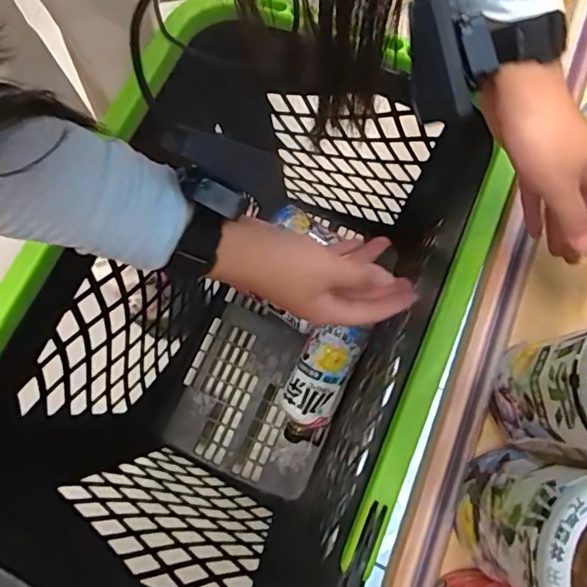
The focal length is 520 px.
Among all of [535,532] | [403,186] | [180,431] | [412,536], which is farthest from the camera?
[180,431]

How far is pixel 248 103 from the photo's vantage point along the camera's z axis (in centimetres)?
68.6

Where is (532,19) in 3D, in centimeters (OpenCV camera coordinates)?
(13.2, -15.2, 26.4)

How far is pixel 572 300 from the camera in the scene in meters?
0.426

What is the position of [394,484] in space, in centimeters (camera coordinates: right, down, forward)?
(8.2, 14.7, 42.5)

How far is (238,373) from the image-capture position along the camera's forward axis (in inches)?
36.43

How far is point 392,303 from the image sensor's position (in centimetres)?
39.4

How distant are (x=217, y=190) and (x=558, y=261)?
11.97 inches

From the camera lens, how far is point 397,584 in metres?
0.411

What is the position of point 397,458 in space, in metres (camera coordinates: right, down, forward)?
(0.085, 0.129, 0.431)

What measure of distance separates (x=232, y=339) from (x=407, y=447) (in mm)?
537

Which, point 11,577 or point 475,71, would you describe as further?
point 11,577

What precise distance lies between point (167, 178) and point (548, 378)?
25.2cm

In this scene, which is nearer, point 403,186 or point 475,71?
point 475,71

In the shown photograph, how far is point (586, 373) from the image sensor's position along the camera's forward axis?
10.21 inches

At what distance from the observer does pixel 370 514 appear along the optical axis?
424mm

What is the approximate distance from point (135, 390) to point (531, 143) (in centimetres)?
63.8

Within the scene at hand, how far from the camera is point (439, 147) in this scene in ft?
1.972

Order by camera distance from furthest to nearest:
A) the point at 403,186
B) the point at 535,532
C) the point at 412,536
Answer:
the point at 403,186 → the point at 412,536 → the point at 535,532

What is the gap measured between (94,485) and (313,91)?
528 millimetres

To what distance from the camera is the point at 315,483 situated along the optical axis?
0.852 m

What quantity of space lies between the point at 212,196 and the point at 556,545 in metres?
0.244
